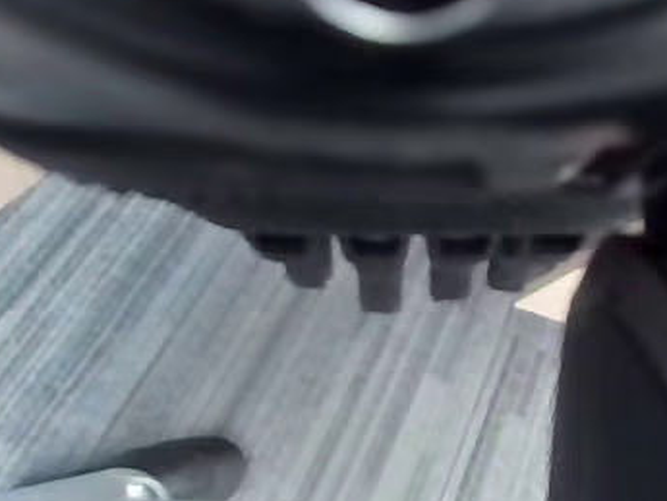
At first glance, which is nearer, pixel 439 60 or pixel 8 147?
pixel 439 60

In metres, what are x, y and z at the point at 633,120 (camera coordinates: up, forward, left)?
(0.011, 0.048, -0.026)

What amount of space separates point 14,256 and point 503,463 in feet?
1.717

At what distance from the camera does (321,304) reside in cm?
62.3

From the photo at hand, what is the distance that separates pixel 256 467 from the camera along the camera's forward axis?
555mm

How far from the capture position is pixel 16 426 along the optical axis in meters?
0.537

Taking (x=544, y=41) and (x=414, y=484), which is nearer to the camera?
(x=544, y=41)

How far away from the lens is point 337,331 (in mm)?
615

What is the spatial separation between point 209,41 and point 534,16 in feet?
0.085

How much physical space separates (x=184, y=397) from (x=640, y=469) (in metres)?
0.563

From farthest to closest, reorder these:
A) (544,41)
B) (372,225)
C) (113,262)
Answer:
1. (113,262)
2. (372,225)
3. (544,41)

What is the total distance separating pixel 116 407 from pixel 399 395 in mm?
268

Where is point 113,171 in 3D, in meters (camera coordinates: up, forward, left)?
(0.008, 0.067, 0.022)

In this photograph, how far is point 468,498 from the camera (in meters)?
0.578

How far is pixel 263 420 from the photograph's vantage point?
0.571m

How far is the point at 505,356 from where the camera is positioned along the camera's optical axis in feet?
2.106

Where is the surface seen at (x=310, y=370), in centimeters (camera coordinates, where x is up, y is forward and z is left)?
(-12.6, 59.6, 2.3)

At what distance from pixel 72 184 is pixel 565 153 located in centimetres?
63.0

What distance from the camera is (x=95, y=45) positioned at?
2.11 inches

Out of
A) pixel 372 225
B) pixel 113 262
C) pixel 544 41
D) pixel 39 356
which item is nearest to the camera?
pixel 544 41

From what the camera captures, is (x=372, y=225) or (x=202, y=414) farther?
(x=202, y=414)

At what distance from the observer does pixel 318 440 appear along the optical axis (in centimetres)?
57.3
